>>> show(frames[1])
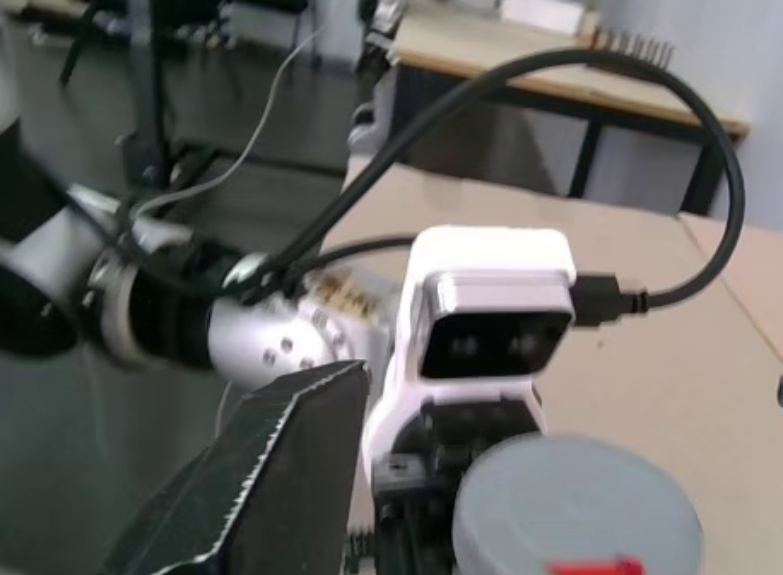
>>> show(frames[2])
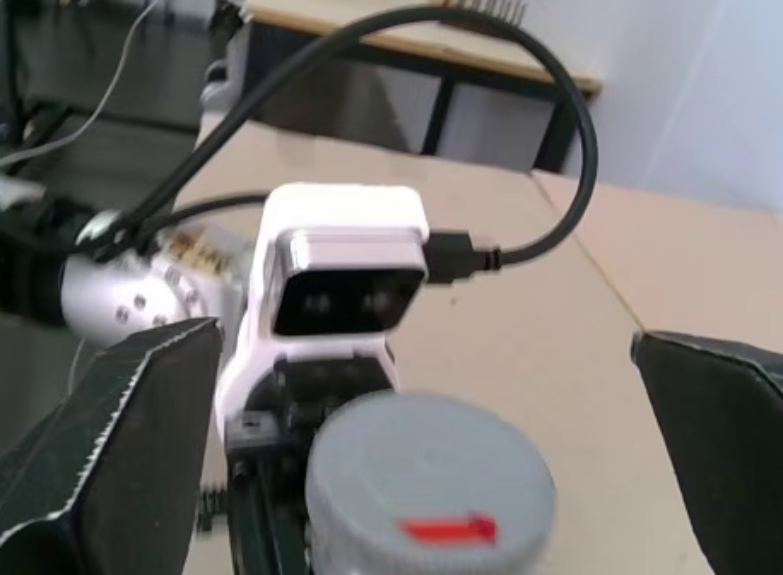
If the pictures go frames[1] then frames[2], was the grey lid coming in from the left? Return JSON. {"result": "no"}
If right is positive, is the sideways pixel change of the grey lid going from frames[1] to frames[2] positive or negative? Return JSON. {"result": "negative"}
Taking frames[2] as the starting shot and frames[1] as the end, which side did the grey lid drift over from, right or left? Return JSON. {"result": "left"}
